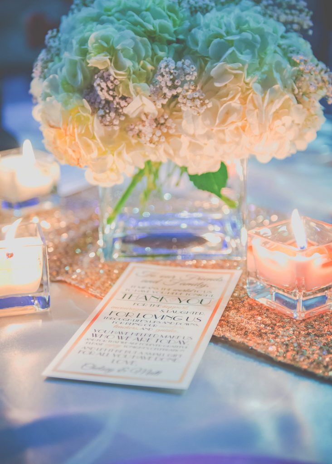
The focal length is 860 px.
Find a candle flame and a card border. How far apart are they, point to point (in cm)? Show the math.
Candle flame: at (298, 230), depth: about 64.7 cm
Card border: at (106, 303), depth: about 67.4 cm
Difference across the image: about 15.8 cm
Depth difference = 67.4 - 64.7 = 2.7 cm
Total distance = sqrt(difference across the image^2 + depth difference^2) = sqrt(15.8^2 + 2.7^2) = 16.0 cm
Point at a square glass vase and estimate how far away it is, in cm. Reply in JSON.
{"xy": [174, 218], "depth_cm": 78.0}
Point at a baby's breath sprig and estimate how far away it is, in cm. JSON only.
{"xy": [178, 85], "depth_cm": 63.5}
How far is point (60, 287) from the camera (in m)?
0.71
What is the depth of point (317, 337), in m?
0.61
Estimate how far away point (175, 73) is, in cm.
63.1
